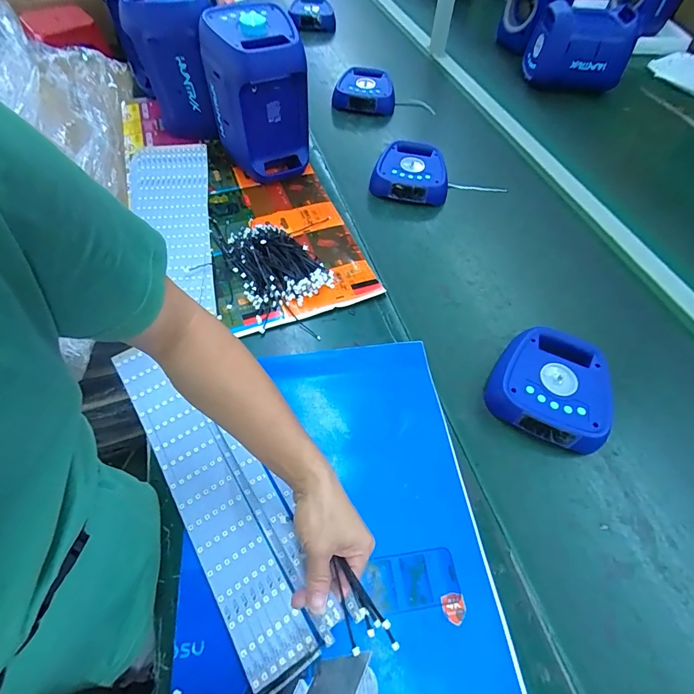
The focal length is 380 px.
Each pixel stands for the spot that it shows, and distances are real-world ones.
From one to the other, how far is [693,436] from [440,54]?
1.074m

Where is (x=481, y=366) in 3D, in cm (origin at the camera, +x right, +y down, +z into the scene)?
(20.9, 3.0, 59.4)

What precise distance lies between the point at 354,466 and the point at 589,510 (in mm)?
299

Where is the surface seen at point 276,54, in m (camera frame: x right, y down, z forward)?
(-0.111, -0.461, 0.605)

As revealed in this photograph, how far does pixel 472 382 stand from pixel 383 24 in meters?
1.180

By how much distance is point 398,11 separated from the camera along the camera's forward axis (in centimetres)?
112.0

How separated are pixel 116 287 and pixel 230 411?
159 mm

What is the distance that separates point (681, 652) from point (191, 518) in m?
0.554

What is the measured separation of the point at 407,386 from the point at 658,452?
1.170 feet

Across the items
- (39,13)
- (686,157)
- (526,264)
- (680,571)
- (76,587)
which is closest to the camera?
(76,587)

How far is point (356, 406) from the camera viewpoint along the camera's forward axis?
54.3cm

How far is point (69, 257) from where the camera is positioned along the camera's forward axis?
22.9 centimetres

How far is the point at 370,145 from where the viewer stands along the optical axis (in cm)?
86.8

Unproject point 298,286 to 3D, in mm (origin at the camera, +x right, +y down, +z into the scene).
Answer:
(-78, -99, 621)

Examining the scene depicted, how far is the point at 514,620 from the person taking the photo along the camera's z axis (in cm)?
41.5

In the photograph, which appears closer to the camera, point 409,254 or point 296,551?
point 296,551

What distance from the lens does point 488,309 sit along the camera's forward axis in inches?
25.90

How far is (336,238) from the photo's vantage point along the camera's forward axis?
71.4cm

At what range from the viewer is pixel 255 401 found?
37.2 centimetres

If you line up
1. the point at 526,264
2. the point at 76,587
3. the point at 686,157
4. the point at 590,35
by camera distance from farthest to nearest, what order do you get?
the point at 686,157
the point at 590,35
the point at 526,264
the point at 76,587

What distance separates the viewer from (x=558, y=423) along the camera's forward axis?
507 millimetres

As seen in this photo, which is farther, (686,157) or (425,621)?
(686,157)

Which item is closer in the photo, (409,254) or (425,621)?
(425,621)
